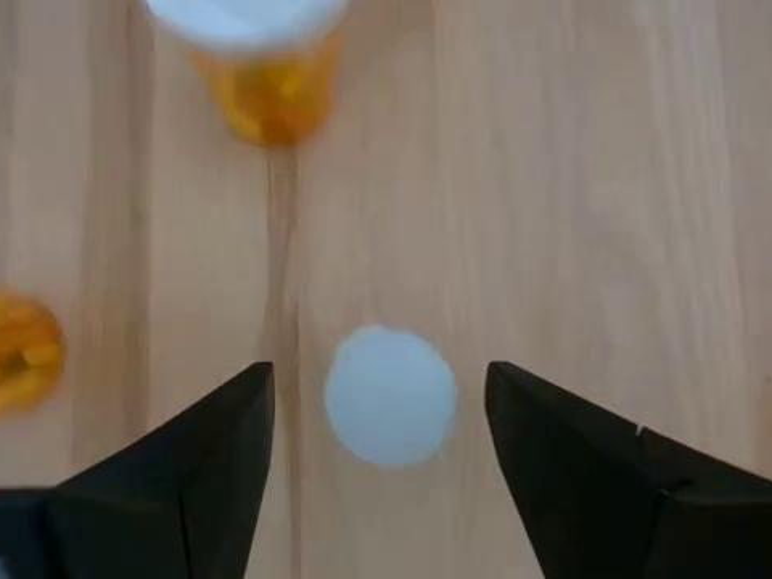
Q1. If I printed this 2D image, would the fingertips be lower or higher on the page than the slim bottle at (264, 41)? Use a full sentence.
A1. In the 2D image, the fingertips appear lower than the slim bottle at (264, 41).

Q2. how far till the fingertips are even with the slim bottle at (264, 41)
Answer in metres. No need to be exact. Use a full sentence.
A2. Looking down the gripper's axis, the fingertips are behind the slim bottle at (264, 41) by 0.02 metres.

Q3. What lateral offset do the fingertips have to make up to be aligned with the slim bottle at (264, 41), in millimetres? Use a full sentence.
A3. The side-to-side move that centers the gripper on the slim bottle at (264, 41) is 24 millimetres to the left.

